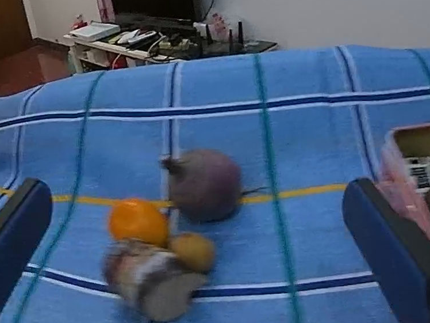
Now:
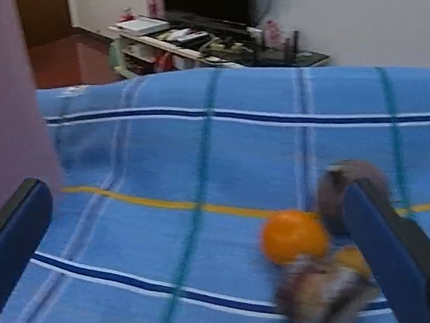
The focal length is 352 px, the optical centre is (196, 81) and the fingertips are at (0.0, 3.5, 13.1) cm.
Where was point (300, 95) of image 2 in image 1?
[170, 90]
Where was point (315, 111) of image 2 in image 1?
[183, 104]
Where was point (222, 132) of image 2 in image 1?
[96, 130]
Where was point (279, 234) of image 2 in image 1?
[122, 220]
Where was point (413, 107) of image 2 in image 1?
[286, 90]
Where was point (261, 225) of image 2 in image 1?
[109, 213]
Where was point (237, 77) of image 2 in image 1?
[114, 78]
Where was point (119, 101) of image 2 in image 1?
[18, 109]
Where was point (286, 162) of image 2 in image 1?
[153, 154]
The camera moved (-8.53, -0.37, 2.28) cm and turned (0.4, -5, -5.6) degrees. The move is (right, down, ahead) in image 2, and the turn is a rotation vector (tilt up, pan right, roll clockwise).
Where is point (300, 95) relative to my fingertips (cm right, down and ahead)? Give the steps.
Match in image 1: (170, 90)
Lens distortion: small
Corrected for the turn = (170, 90) rotated by (-0.4, 5, 5.6) degrees = (200, 91)
Parallax in x = 200 - 300 = -100 px
Pixels from centre = 200 - 196 = 4 px
Depth = (focal length * move right - pixels from centre * move ahead) / parallax = (352 * (-8.53) - 4 * 2.28) / (-100) = (-3002.56 - 9.12) / (-100) = -3011.68 / (-100) = 30.1 cm
Right of the camera: about 9.2 cm
Down from the camera: about 1.3 cm
From the fingertips = (right, down, depth) - fingertips = (9.2, 1.3, 30.1) - (0.0, 3.5, 13.1) = (9.2, -2.2, 17.0) cm
Between the fingers? no
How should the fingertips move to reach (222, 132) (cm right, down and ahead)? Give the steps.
Match in image 1: (96, 130)
Lens distortion: small
Corrected for the turn = (96, 130) rotated by (-0.4, 5, 5.6) degrees = (124, 123)
Parallax in x = 124 - 222 = -98 px
Pixels from centre = 124 - 196 = -72 px
Depth = (focal length * move right - pixels from centre * move ahead) / parallax = (352 * (-8.53) - (-72) * 2.28) / (-98) = (-3002.56 - (-164.16)) / (-98) = -2838.4 / (-98) = 29.0 cm
Right of the camera = (x - centre x) * depth / focal length = (222 - 196) * 29.0 / 352 = 2.1 cm
Down from the camera = (y - centre y) * depth / focal length = (132 - 81) * 29.0 / 352 = 4.2 cm
From the fingertips = (right, down, depth) - fingertips = (2.1, 4.2, 29.0) - (0.0, 3.5, 13.1) = (2.1, 0.7, 15.9) cm
Between the fingers? no
